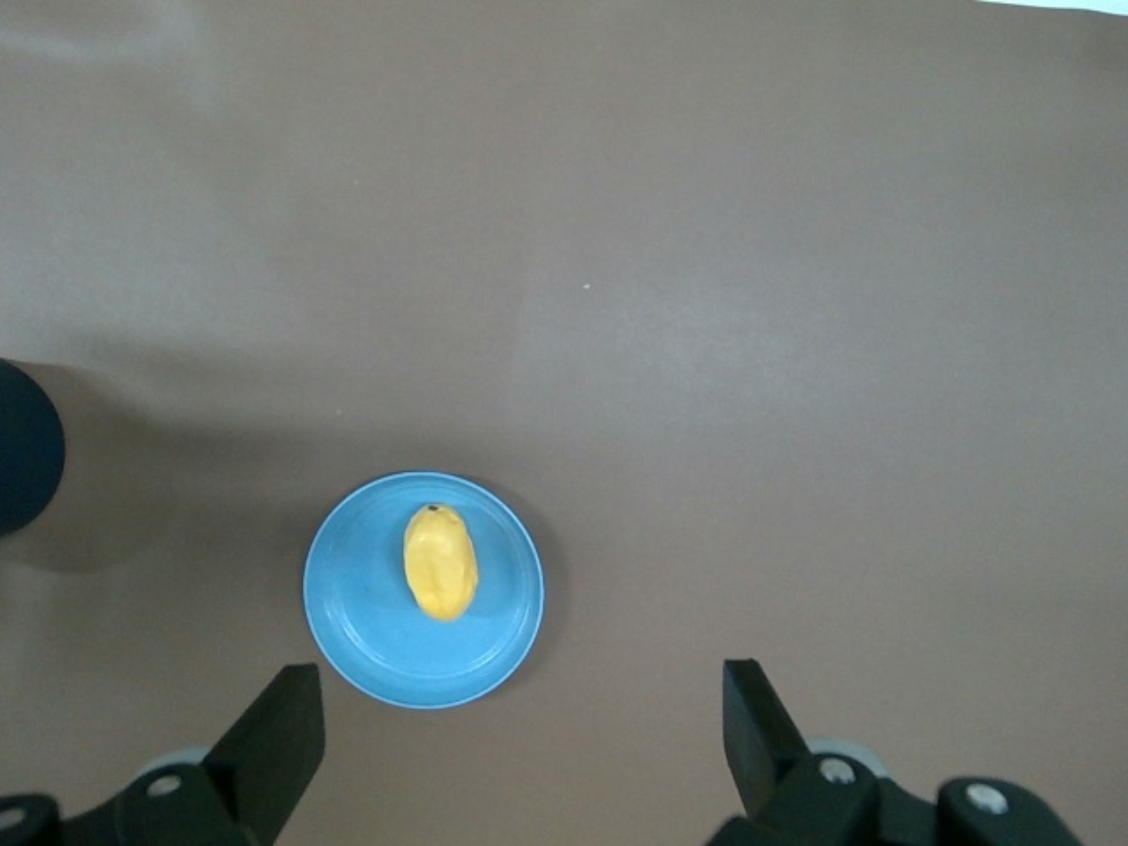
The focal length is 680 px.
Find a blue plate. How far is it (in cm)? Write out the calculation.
Position in the image: (409, 660)
Endpoints: (305, 590), (543, 590)
Apparent span = 543 − 305 = 238 px
Actual span ≈ 19.6 cm
Depth = focal length × actual span ÷ apparent span = 680 × 19.6 ÷ 238 = 56.0 cm
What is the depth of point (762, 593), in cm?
57.0
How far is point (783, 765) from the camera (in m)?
0.111
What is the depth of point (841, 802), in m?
0.096
